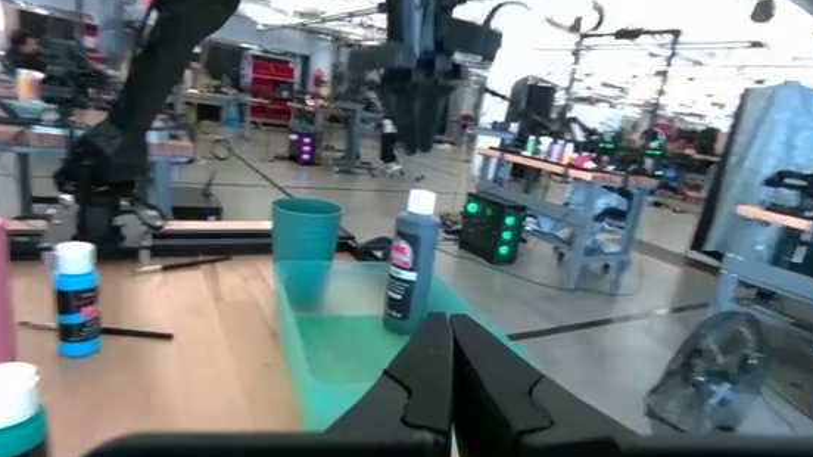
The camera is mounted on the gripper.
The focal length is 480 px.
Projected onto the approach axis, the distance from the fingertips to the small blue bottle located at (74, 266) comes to 0.277 metres.
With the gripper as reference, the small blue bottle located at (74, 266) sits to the left.
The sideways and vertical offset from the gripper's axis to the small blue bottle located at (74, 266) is 0.294 metres to the left and 0.097 metres down.
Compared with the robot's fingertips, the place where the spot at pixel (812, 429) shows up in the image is lower.
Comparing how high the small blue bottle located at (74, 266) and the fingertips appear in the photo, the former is higher.
